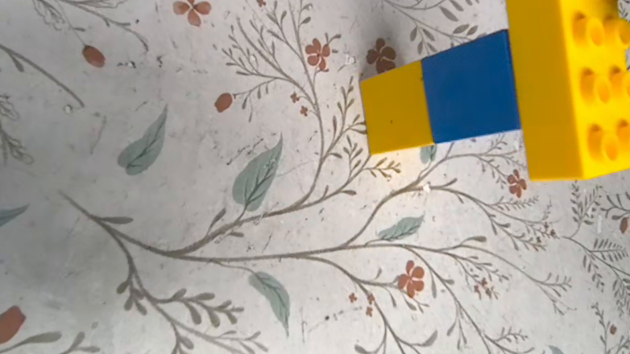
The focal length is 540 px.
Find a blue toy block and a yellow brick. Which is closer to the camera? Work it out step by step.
Blue toy block: pixel (467, 75), depth ≈ 18.4 cm
Yellow brick: pixel (569, 34), depth ≈ 14.8 cm
Depths: 14.8 < 18.4
Closer to the camera: yellow brick
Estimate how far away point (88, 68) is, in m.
0.184
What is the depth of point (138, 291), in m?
0.185
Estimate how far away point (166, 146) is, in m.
0.195
